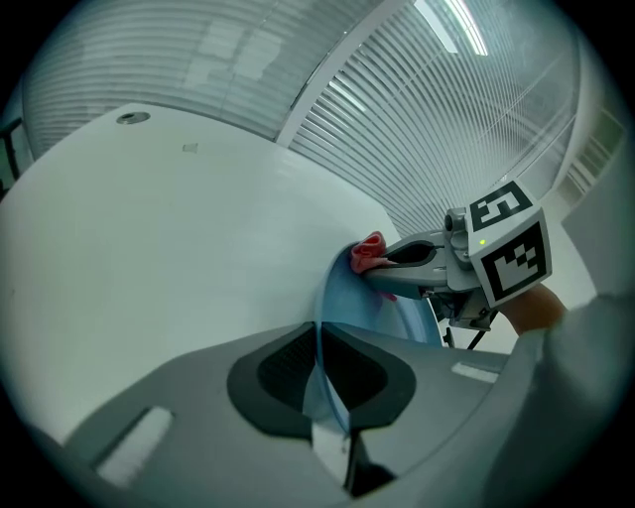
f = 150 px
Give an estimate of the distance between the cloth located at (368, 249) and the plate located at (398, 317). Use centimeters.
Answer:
Just about 13.1 cm.
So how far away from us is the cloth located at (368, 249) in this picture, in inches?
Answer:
The depth is 7.1 in.
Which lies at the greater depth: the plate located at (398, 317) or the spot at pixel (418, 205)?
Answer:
The spot at pixel (418, 205) is farther.
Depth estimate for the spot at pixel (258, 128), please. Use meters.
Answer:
0.284 m from the camera.
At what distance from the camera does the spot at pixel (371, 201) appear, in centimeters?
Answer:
47.0 cm, roughly.
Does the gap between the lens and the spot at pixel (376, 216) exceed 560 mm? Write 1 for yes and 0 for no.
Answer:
0
